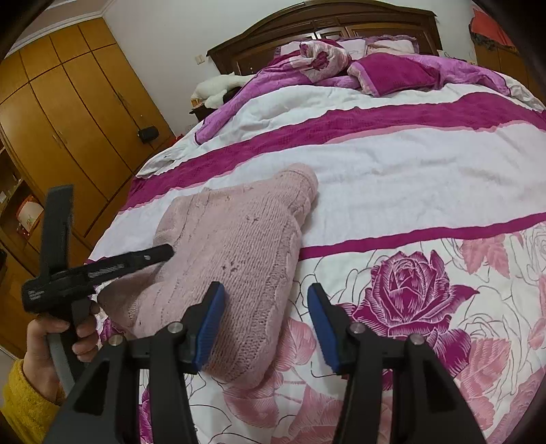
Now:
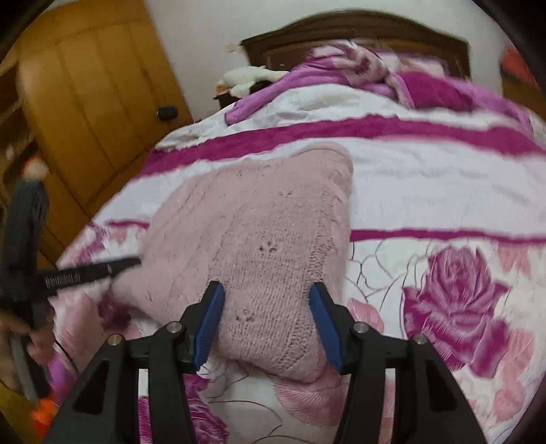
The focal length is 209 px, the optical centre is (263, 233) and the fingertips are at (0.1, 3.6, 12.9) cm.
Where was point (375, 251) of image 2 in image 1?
[317, 268]
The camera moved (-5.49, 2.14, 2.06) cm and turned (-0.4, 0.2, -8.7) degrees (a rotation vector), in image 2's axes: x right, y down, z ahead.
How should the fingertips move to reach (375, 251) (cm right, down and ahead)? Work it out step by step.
Same point in image 1: (317, 268)
Lens distortion: too large to triangulate
Estimated depth ≈ 15.4 cm
Right of the camera ≈ 9.2 cm
Down from the camera ≈ 1.5 cm
Offset = (right, down, depth) - fingertips = (9.2, 1.5, 15.4) - (0.1, 3.6, 12.9) = (9.1, -2.1, 2.5) cm
Between the fingers? no
